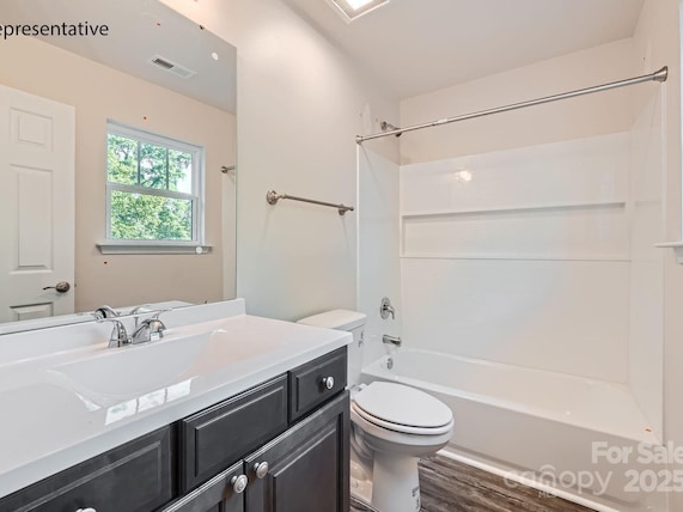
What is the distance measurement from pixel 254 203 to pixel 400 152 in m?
1.73

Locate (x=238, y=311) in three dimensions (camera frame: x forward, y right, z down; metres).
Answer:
(1.33, -0.43, 0.23)

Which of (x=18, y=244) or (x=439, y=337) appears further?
(x=439, y=337)

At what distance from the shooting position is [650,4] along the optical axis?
1.62 m

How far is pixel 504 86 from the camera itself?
7.90 ft

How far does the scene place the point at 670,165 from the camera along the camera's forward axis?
4.43ft

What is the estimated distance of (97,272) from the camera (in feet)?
3.15

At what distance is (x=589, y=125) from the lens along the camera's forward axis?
7.10 ft

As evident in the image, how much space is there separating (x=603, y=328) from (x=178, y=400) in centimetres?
247

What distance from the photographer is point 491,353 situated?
7.95 feet

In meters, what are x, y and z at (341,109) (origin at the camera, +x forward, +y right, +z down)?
(2.03, 0.00, -0.91)

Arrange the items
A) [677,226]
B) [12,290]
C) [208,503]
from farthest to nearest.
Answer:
[677,226], [12,290], [208,503]

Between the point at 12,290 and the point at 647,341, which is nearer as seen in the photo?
the point at 12,290

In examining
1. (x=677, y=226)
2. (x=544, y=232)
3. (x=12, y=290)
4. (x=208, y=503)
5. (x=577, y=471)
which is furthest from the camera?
(x=544, y=232)

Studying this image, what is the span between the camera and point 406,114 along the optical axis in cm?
277

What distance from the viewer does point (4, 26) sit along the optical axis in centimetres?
81

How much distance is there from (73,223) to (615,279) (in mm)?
2729

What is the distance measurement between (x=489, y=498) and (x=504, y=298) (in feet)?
4.16

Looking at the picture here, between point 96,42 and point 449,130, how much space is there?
2306 mm

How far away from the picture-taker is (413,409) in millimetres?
1461

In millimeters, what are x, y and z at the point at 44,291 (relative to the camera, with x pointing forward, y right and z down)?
(874, -815, 96)

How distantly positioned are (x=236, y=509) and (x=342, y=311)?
4.02 feet
